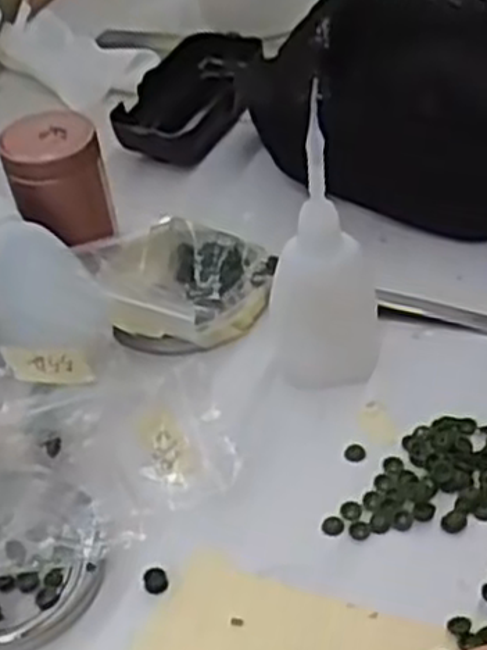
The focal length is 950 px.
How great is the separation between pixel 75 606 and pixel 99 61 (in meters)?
0.39

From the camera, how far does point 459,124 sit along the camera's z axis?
0.44m

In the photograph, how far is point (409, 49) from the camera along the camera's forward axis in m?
0.46

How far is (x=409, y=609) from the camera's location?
12.63 inches

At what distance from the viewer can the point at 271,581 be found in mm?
336

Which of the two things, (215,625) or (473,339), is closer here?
(215,625)

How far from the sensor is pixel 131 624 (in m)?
0.33

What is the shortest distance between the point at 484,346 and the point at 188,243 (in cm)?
14.4

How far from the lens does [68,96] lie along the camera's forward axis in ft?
2.02

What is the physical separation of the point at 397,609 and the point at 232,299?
0.526 feet

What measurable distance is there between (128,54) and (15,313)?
26.1cm

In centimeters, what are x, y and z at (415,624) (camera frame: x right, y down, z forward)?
(5.9, 10.3, 31.5)

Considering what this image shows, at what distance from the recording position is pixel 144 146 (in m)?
0.54

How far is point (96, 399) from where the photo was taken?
38.7cm

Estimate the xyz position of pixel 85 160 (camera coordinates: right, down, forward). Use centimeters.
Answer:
(-7.1, -7.3, 45.4)

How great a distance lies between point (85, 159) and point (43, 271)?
6.5cm

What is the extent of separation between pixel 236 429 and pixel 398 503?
0.07m

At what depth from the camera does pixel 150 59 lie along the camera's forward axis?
23.66 inches

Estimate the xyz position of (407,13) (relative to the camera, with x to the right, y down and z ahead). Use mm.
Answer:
(78, -145, 470)
